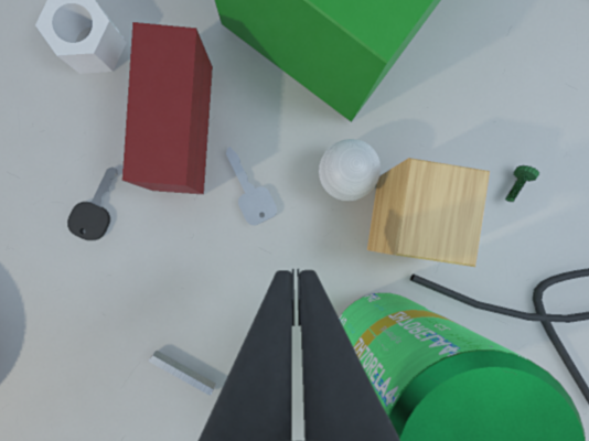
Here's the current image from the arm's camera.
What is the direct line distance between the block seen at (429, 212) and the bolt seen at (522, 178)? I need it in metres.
About 0.102 metres
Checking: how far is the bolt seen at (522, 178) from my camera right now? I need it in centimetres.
About 20.4 centimetres
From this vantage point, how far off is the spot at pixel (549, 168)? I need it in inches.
About 8.4 inches
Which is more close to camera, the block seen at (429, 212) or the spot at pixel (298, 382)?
The block seen at (429, 212)
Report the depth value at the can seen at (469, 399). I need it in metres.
About 0.093 metres
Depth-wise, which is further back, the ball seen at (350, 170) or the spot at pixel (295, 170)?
The spot at pixel (295, 170)
